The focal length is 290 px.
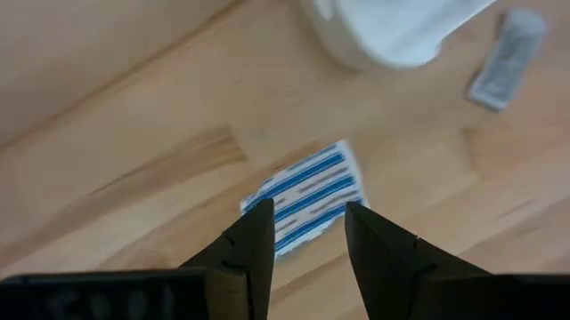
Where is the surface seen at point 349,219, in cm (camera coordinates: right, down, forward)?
(2.2, 2.0, 10.1)

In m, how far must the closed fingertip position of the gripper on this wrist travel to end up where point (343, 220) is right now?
0.11

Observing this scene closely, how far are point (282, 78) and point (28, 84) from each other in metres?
0.17

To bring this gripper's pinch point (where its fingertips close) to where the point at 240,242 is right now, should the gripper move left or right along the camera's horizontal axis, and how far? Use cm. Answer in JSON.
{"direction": "left", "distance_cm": 2.2}

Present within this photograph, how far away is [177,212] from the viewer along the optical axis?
20.6 centimetres

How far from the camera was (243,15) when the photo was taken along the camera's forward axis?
0.18 metres

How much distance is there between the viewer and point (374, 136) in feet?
0.67

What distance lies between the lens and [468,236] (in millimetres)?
221

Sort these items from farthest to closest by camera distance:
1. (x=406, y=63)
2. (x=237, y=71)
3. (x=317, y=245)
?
(x=317, y=245)
(x=237, y=71)
(x=406, y=63)

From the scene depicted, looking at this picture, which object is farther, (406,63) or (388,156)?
(388,156)

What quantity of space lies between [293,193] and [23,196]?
0.616 ft

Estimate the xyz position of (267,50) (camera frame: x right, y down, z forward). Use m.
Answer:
(-0.013, -0.074, 0.188)

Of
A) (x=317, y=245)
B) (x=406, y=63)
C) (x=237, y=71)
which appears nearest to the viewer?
(x=406, y=63)

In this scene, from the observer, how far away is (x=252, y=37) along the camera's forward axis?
18.6 cm

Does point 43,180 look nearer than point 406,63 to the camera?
No

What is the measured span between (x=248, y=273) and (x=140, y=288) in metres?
0.03

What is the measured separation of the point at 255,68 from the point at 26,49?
145 mm

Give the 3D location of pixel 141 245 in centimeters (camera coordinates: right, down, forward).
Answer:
(-10.7, 6.1, 20.9)

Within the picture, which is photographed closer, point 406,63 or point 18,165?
point 406,63

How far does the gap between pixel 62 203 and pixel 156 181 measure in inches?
2.67

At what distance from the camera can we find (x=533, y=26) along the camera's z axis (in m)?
0.19

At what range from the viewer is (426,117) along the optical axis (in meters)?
0.20

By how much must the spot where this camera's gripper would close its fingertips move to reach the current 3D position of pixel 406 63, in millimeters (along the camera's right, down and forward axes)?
(38, -59, 6)

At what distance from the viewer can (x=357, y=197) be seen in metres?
0.21

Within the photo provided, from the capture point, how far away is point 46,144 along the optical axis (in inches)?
7.58

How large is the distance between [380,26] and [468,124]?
0.430ft

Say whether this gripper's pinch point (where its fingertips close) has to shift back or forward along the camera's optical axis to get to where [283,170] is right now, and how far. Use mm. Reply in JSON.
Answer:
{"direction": "forward", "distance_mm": 93}
